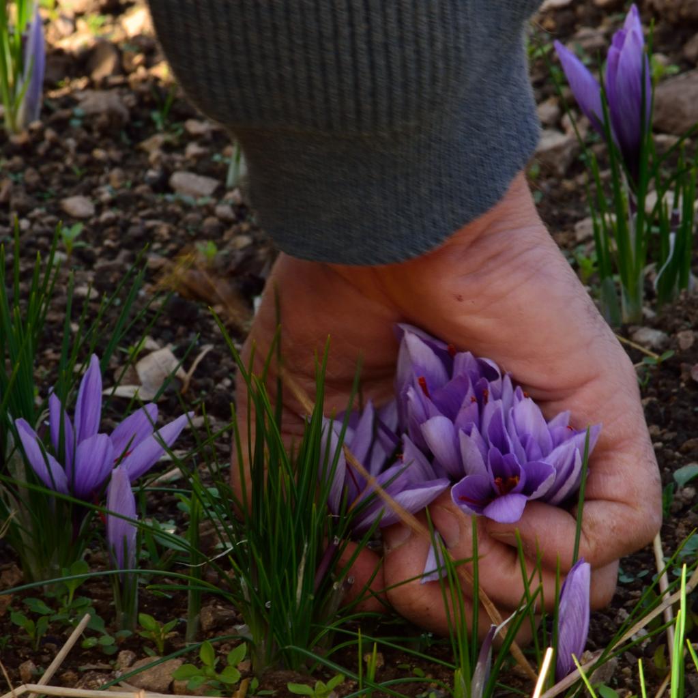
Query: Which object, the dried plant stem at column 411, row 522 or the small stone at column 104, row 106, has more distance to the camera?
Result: the small stone
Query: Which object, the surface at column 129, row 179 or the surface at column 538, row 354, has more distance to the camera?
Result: the surface at column 129, row 179
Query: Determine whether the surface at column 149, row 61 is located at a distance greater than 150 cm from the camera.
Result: no
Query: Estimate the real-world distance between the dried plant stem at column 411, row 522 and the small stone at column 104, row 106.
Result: around 34.3 cm
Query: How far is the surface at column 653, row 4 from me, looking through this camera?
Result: around 70.3 cm
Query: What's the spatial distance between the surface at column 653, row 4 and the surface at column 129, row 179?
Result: around 22.0 cm
